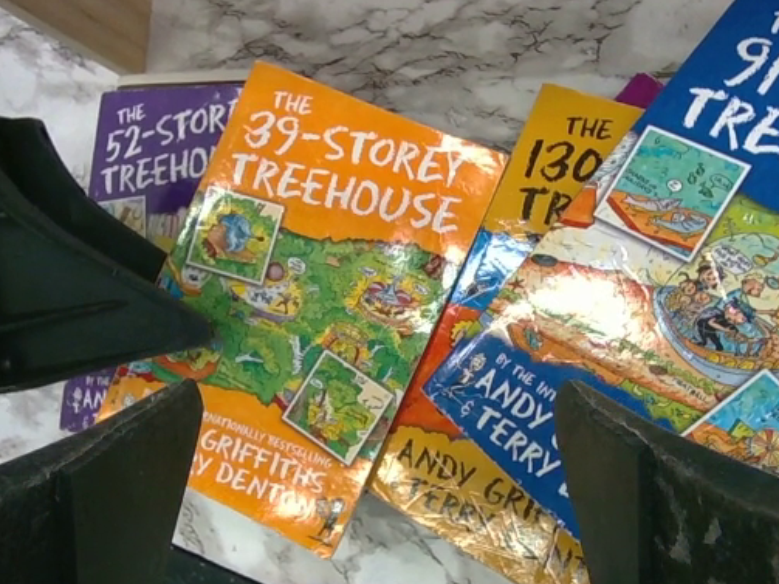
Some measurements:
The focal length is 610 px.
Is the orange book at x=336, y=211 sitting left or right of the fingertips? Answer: left
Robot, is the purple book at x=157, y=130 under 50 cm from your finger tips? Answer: Yep
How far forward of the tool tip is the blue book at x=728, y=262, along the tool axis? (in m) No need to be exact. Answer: 0.06
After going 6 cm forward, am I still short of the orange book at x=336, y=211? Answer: Yep
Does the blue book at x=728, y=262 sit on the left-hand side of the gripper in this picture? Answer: Nope
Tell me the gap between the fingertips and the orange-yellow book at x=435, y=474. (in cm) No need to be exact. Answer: 13
